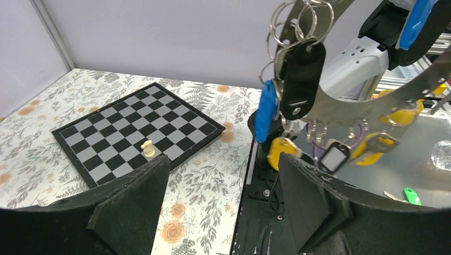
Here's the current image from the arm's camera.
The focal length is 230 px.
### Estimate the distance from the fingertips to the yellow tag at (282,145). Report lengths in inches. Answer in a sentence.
Right now, the yellow tag at (282,145) is 10.0 in from the gripper tips.

